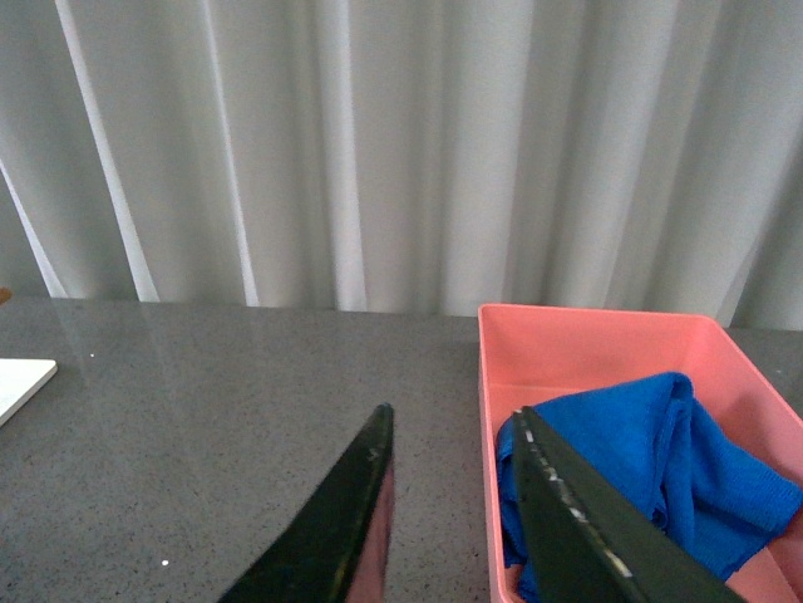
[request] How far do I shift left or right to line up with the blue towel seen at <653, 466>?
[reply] About 18.1 cm to the right, I think.
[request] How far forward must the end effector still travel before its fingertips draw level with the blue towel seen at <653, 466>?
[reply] 18.9 cm or so.
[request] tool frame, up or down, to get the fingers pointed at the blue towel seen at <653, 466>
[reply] It's down.
